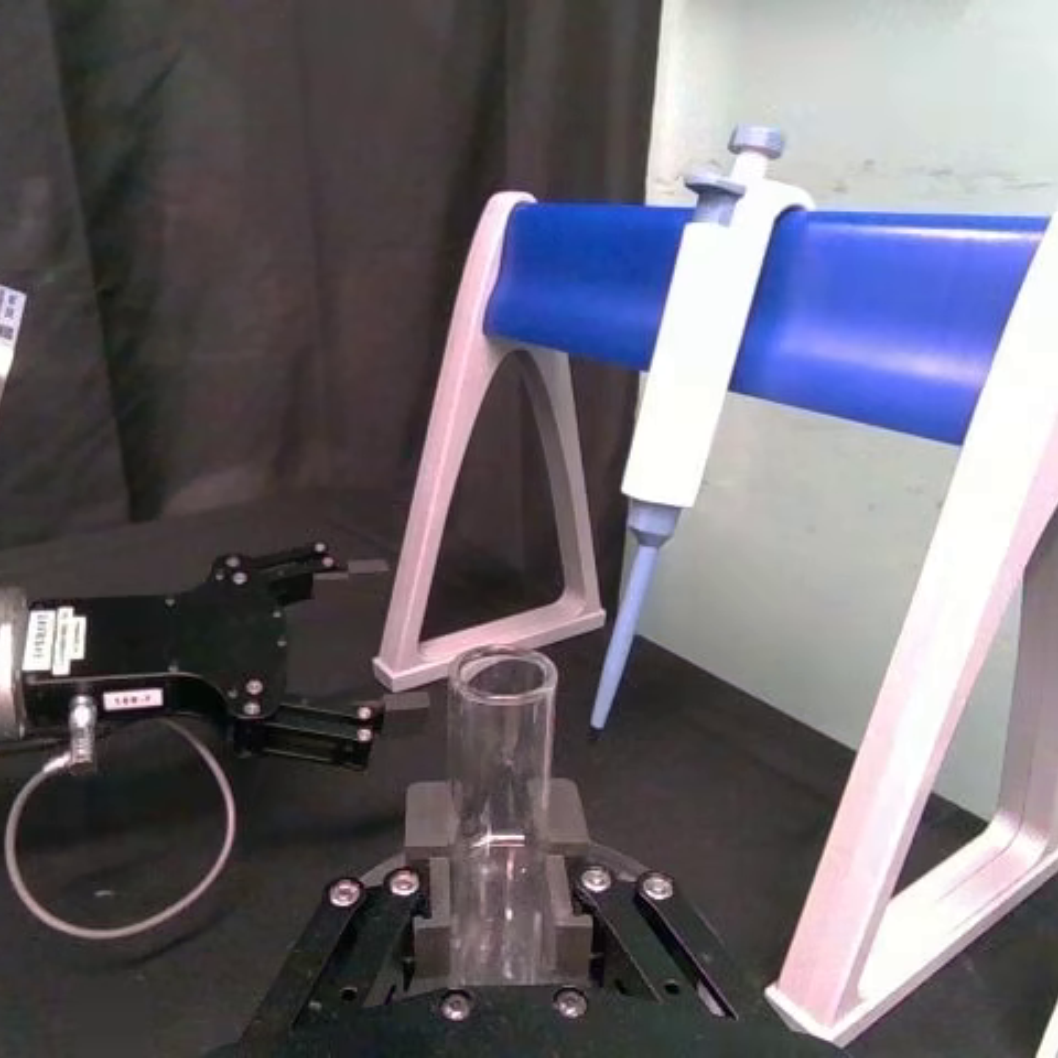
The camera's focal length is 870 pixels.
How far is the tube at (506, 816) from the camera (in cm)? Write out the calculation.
Physical span: about 1.4 cm
Edge pixels: (457, 816), (546, 817)
Apparent span = sqrt((546 - 457)^2 + (817 - 816)^2) = 89 px
Depth = focal length * physical span / apparent span = 870 * 1.4 / 89 = 13.7 cm
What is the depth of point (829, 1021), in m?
0.30
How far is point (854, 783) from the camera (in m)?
0.29
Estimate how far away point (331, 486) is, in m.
0.85
